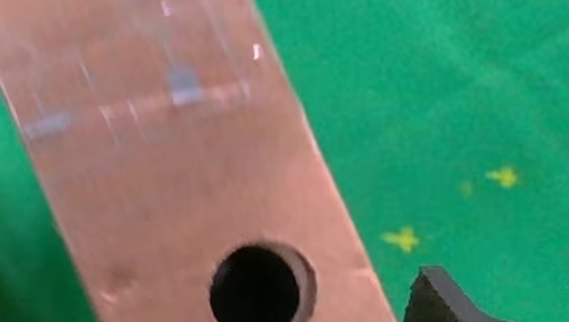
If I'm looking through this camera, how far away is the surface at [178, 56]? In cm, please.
15.8
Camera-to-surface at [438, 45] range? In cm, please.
41.0
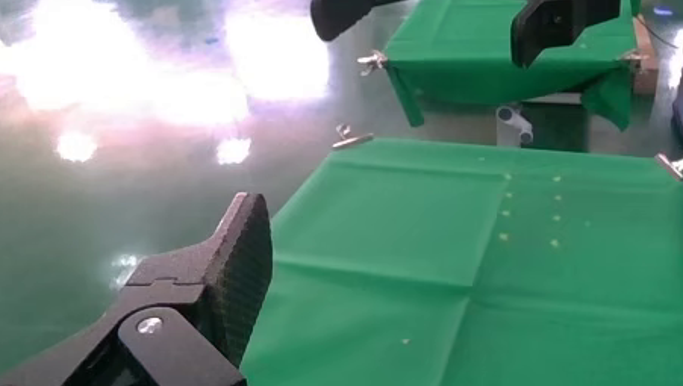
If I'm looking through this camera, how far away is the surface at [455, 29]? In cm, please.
153.3
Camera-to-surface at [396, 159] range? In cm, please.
103.3
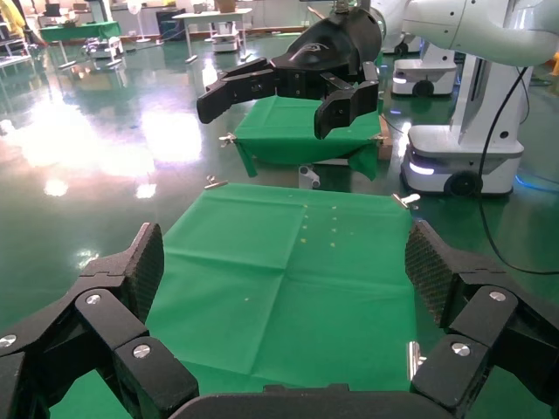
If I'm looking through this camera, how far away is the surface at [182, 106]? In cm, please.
361.1
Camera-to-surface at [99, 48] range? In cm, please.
536.5
